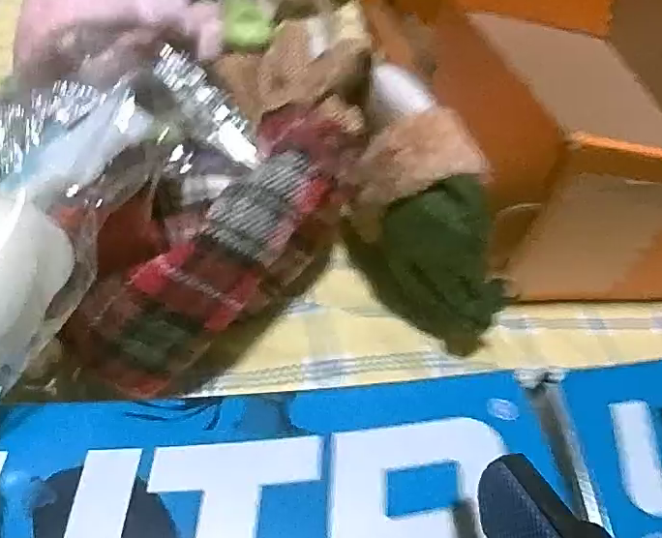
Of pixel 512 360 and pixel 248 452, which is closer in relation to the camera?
pixel 248 452

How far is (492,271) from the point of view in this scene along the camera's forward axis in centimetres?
23.9

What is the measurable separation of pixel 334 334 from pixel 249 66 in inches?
4.30

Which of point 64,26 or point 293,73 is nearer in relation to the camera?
point 64,26

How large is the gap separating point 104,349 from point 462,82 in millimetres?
185

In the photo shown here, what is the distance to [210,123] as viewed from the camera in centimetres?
18.0

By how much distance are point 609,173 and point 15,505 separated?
21.1 centimetres

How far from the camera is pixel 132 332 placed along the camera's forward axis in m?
0.172

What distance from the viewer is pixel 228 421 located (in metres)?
0.143

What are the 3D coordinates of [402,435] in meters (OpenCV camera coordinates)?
(0.019, 0.042, 0.148)

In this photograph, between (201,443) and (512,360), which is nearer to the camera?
(201,443)

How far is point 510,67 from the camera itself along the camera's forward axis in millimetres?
212

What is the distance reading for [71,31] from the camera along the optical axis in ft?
0.504

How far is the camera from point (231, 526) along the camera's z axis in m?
0.124

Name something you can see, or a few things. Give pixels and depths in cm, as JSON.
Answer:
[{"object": "green rag doll", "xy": [441, 251], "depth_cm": 20.7}]

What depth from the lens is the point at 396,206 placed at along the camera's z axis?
0.208 meters

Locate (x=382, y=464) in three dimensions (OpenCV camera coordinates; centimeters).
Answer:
(1.4, 4.8, 14.1)

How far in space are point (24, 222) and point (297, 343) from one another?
0.406ft
